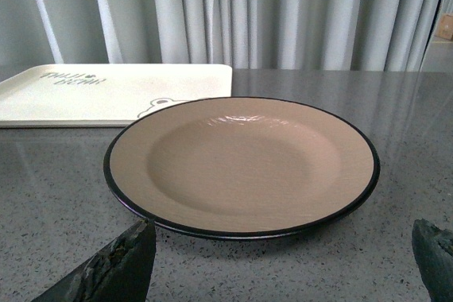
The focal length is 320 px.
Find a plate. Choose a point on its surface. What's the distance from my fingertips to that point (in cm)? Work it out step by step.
Where the fingertips would meet: pixel (276, 228), depth ≈ 10.0 cm
Plate: pixel (223, 168), depth ≈ 30.5 cm
Ahead = object depth - fingertip depth = 30.5 - 10.0 = 20.5 cm
Right of the fingertips ≈ -3.4 cm
Down from the fingertips ≈ -1.1 cm
Total distance = √(ahead² + right² + down²) = √(20.5² + (-3.4)² + (-1.1)²) = 20.8 cm
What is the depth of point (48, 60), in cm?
69.3
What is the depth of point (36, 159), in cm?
34.2
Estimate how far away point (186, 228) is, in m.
0.188
